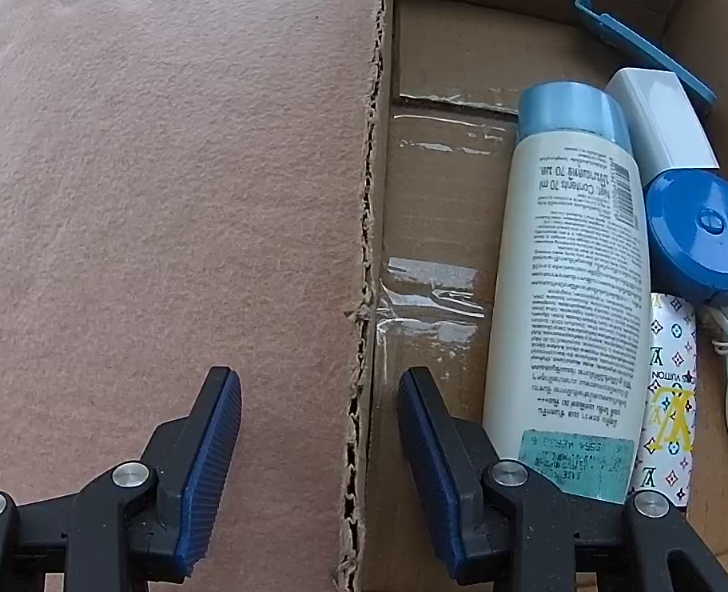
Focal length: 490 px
the surface at (109, 545) distance from lens:
0.061 m.
closest to lens, the surface at (170, 479) or the surface at (13, 354):
The surface at (170, 479).
depth reading for the surface at (711, 255):
0.127 m.
distance camera to the surface at (191, 590):
0.110 m.
